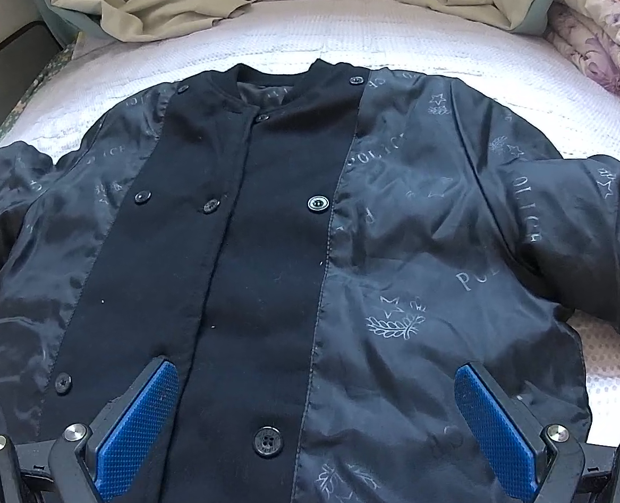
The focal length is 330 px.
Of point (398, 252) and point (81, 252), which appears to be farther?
point (81, 252)

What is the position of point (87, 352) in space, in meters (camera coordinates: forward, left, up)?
(0.170, 0.144, -0.063)

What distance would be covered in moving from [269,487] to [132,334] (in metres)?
0.123

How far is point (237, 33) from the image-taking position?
0.495 meters

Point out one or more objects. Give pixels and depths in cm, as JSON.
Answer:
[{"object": "black jacket", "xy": [296, 268], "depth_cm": 19.6}]

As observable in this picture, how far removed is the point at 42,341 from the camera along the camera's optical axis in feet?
0.560

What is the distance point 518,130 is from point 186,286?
28.2cm

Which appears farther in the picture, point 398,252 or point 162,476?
point 398,252

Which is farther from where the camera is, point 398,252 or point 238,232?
point 238,232

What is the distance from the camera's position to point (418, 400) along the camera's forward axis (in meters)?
0.133

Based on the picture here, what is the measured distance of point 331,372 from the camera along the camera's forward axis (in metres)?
0.152

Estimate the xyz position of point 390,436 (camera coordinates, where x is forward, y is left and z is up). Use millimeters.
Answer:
(126, -35, -81)

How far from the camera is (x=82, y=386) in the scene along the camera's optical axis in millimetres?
156

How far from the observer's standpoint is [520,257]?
160 mm

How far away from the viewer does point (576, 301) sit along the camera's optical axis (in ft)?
0.458

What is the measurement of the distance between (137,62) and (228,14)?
8.76 inches

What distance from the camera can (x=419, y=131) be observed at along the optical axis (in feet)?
0.780

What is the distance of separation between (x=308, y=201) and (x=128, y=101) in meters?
0.278
